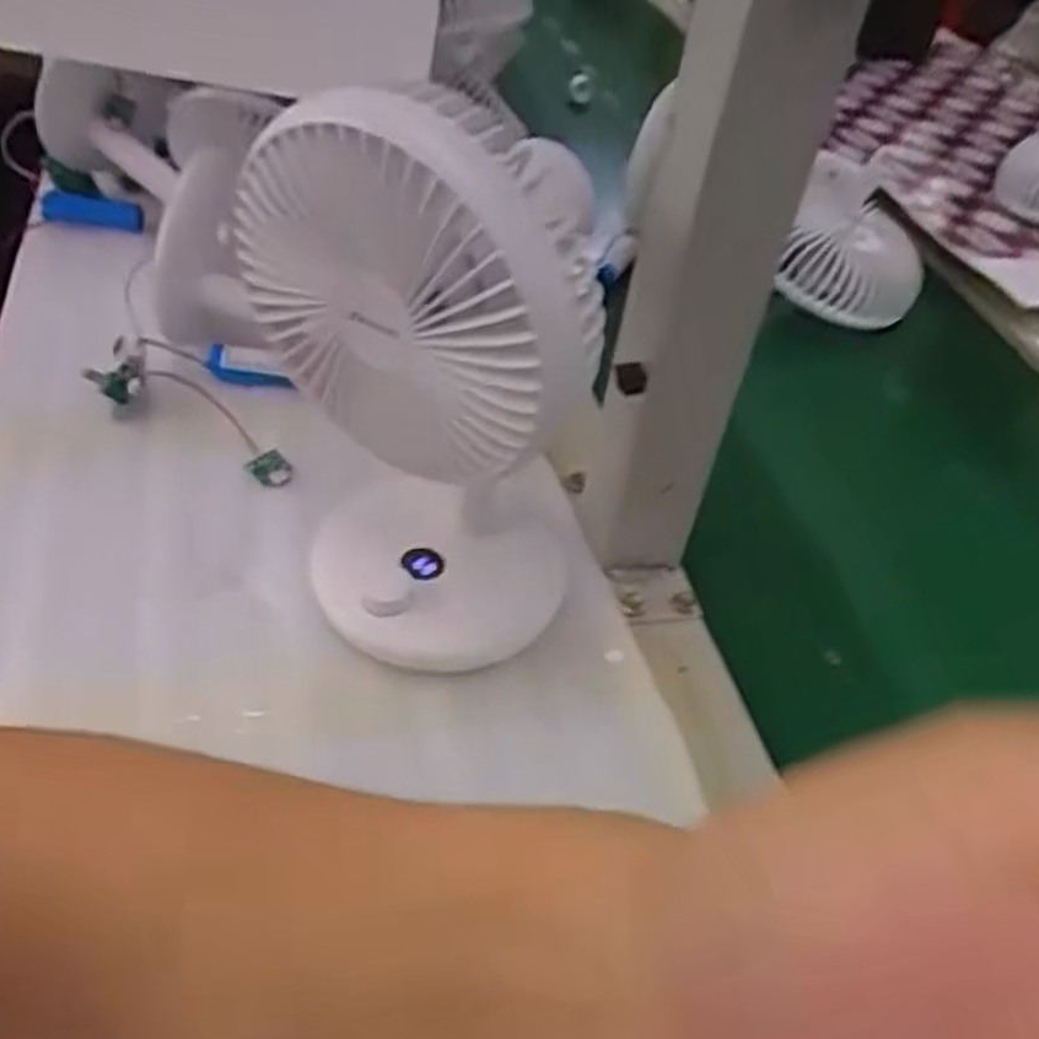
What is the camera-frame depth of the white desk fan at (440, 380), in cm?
36.4
